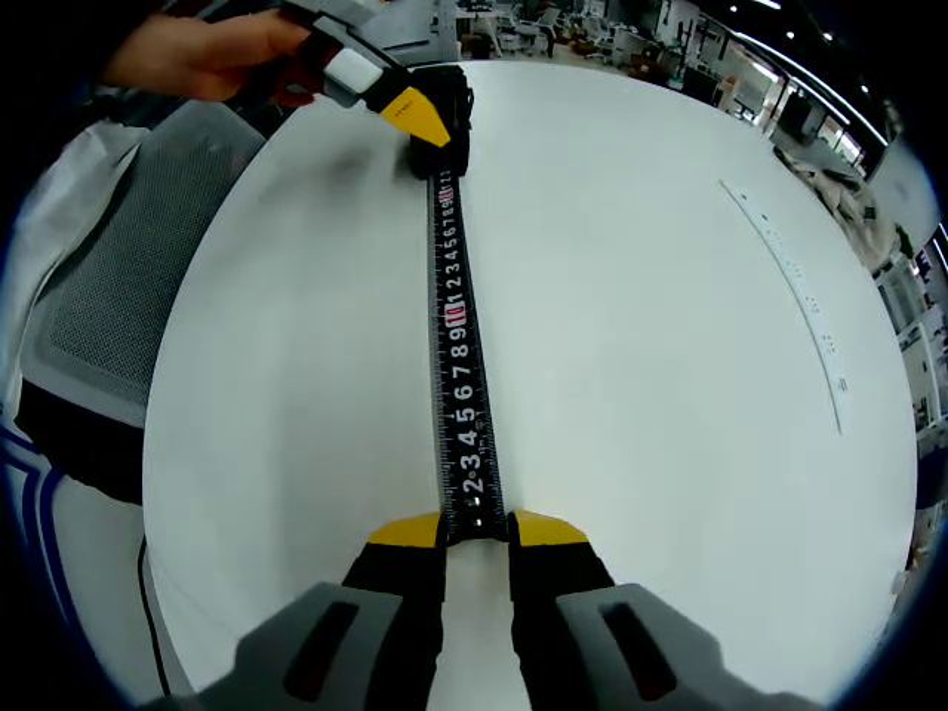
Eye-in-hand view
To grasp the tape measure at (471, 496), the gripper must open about 2.4 centimeters.
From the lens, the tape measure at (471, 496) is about 11.5 centimeters away.
